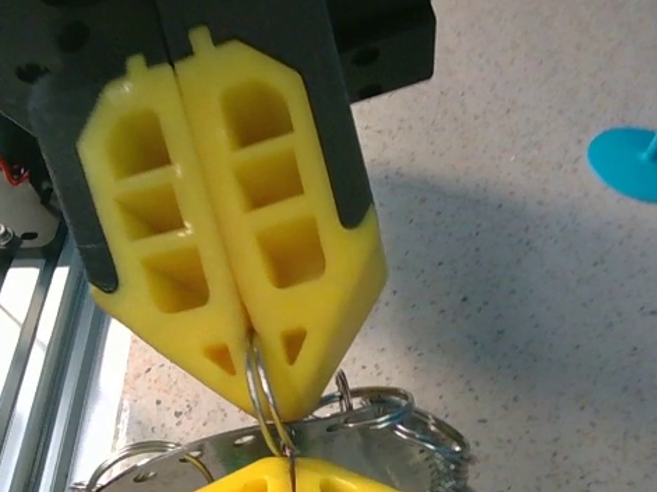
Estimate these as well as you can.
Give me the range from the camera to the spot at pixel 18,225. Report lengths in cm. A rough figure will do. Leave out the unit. 33
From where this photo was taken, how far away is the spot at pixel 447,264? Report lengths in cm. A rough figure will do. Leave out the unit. 34
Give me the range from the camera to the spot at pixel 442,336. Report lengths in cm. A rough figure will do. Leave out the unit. 30
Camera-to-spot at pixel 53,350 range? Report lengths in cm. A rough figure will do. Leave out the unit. 29
